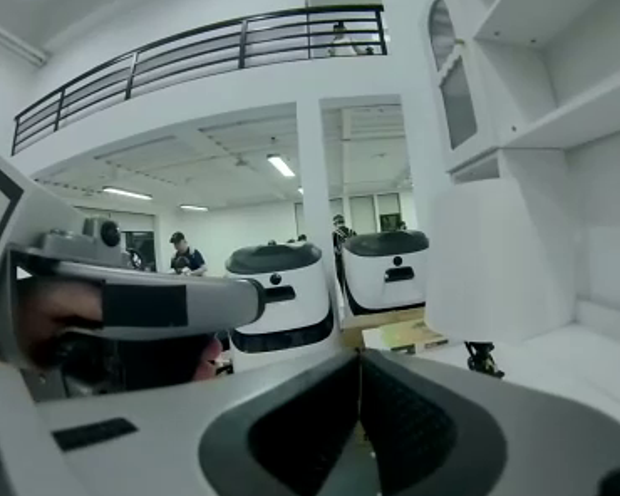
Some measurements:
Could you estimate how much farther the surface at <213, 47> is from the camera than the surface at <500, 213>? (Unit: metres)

approximately 2.242 m

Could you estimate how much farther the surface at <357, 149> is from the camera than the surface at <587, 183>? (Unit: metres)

approximately 3.400 m

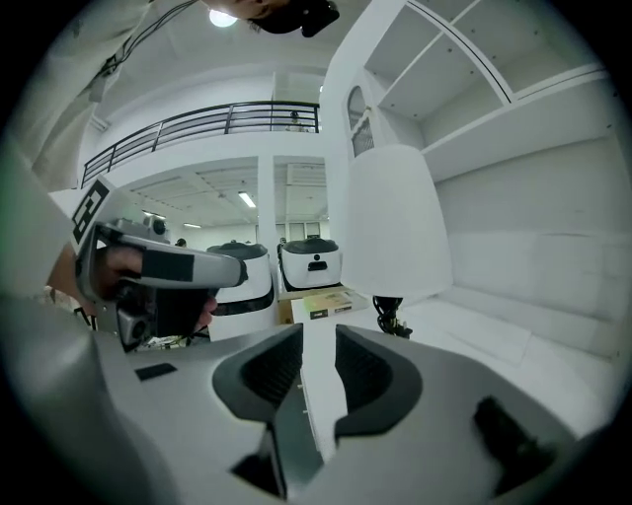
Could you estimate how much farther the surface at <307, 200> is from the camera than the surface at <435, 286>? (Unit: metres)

approximately 3.864 m

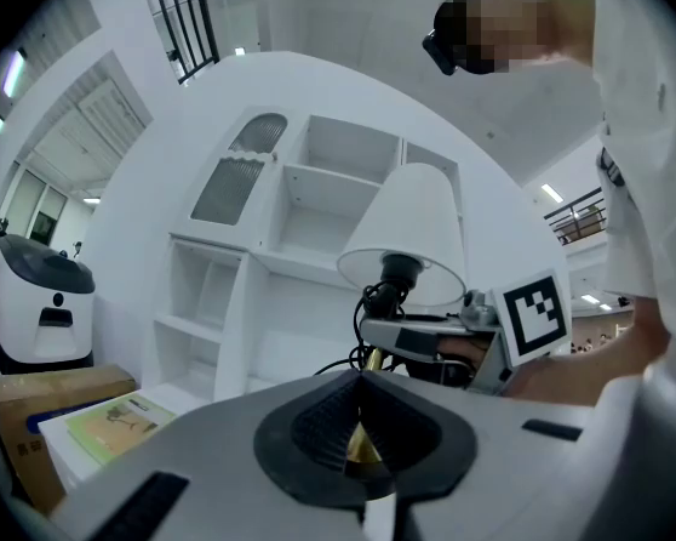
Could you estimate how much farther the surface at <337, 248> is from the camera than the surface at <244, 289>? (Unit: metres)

approximately 0.284 m

